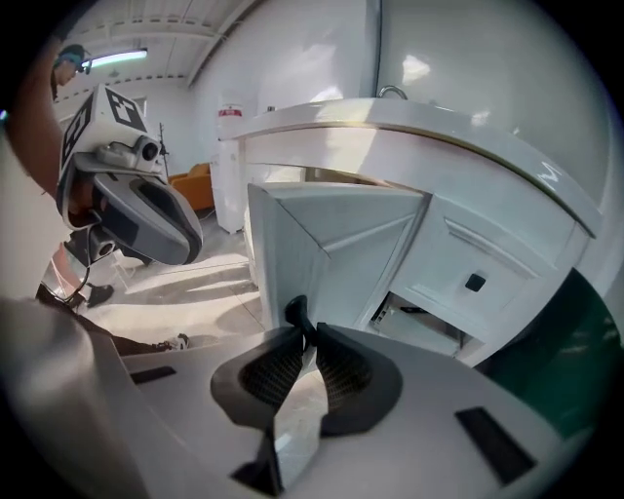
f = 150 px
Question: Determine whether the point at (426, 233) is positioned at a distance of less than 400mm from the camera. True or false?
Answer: True.

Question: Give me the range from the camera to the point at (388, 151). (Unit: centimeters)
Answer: 21.0cm.

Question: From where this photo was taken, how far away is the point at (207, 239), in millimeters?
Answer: 1198mm.

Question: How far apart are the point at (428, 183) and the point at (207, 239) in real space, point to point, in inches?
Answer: 60.5in.

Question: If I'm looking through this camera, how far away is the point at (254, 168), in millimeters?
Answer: 452mm.

